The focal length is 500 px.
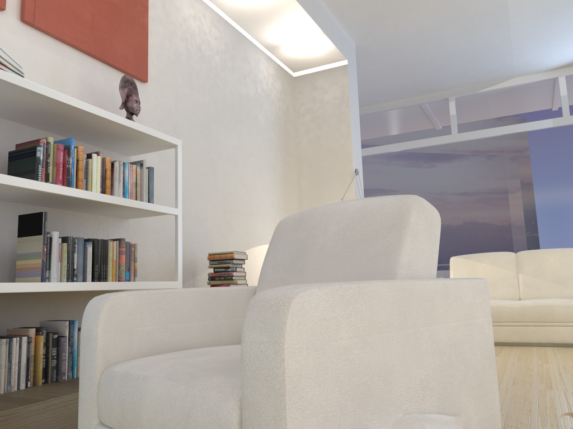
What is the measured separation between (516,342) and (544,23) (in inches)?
154

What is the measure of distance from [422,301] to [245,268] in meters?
3.64

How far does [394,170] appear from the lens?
510 inches

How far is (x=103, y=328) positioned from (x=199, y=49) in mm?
3463

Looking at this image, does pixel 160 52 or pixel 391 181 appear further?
pixel 391 181

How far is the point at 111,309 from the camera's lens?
57.3 inches

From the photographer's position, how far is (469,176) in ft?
44.1

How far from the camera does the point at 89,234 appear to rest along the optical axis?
3.10 meters

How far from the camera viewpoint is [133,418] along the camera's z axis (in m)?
1.20

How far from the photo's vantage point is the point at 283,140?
19.0ft

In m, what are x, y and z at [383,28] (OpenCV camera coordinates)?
(1.15, -2.22, 5.89)

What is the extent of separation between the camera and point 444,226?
1305 centimetres

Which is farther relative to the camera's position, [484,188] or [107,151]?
[484,188]

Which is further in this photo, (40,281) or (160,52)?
(160,52)

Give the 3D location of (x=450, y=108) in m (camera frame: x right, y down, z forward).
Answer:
(2.59, -1.69, 7.87)

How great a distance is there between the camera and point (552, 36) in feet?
20.5

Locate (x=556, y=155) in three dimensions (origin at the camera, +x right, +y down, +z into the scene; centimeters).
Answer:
(388, -86, 714)

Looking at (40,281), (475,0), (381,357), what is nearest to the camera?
(381,357)

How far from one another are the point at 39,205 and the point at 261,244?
258 cm

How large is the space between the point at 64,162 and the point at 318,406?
2.09m

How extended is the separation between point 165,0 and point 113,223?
1.94 meters

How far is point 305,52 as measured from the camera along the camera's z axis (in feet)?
18.7

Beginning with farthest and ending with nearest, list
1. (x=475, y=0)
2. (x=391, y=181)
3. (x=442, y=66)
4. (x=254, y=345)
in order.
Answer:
(x=391, y=181) > (x=442, y=66) > (x=475, y=0) > (x=254, y=345)
